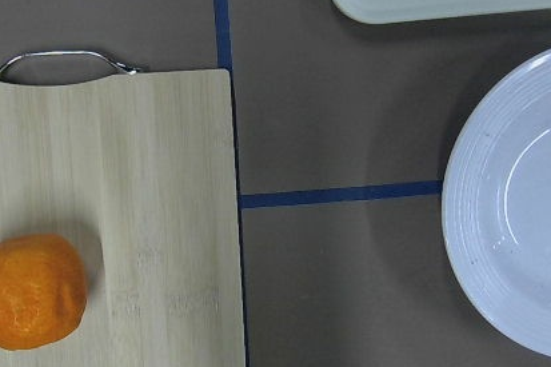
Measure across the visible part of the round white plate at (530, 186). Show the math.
Physical size ~ 19.7 cm
Edge pixels: (529, 60), (529, 348)
Size in the image = 348 - 60 = 288 px
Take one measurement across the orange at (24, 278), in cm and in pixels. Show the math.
Physical size ~ 7.0 cm
Edge pixels: (14, 237), (41, 345)
Size in the image = sqrt((41 - 14)**2 + (345 - 237)**2) = 111 px
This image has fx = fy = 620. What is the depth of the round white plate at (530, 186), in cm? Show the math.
Distance = focal length * physical size / size in the image = 620 * 19.7 / 288 = 42.4 cm
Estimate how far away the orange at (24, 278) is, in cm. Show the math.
Distance = focal length * physical size / size in the image = 620 * 7.0 / 111 = 39.1 cm
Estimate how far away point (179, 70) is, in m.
0.441
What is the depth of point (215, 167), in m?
0.441
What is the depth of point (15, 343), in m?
0.388
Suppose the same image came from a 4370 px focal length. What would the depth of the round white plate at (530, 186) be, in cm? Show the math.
Distance = focal length * physical size / size in the image = 4370 * 19.7 / 288 = 298.9 cm
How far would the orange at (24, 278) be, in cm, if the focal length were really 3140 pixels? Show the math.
Distance = focal length * physical size / size in the image = 3140 * 7.0 / 111 = 198.0 cm
